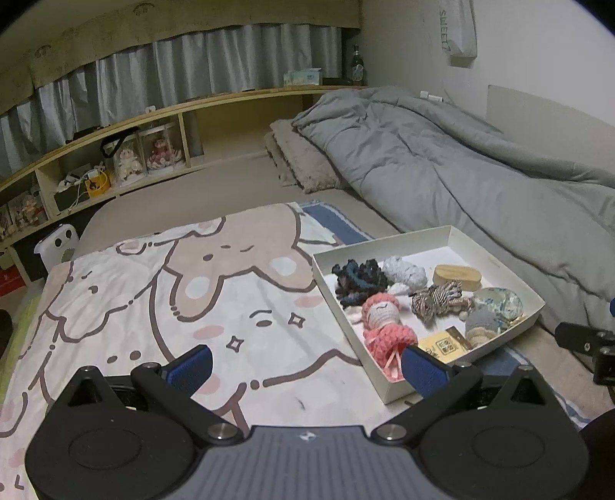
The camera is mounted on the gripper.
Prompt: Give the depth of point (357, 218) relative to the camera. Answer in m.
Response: 0.72 metres

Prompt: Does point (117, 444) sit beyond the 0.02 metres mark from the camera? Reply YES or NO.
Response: YES

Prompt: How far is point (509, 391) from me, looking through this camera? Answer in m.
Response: 0.07 metres

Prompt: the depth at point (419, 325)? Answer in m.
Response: 0.40 metres

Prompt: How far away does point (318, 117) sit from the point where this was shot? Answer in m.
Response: 0.82 metres

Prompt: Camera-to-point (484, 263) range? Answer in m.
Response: 0.47 metres

